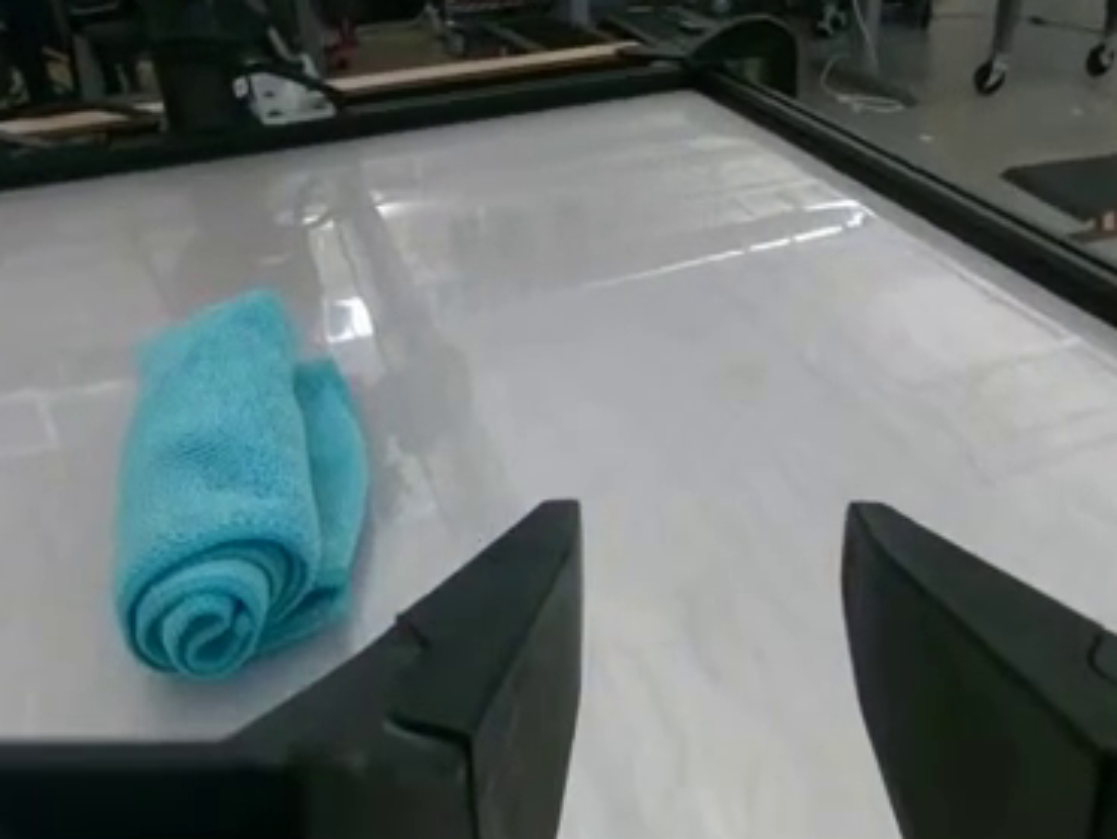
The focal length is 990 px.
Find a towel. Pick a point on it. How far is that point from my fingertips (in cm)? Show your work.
Where the fingertips would meet: at (718, 535), depth: about 10.9 cm
Towel: at (243, 464), depth: about 28.4 cm
Forward = object depth - fingertip depth = 28.4 - 10.9 = 17.5 cm
Right of the fingertips: about -12.0 cm
Down from the fingertips: about 1.0 cm
Total distance = sqrt(forward^2 + right^2 + down^2) = sqrt(17.5^2 + (-12.0)^2 + 1.0^2) = 21.2 cm
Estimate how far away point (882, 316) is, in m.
0.447
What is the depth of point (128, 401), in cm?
40.6
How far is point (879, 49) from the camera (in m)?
3.673
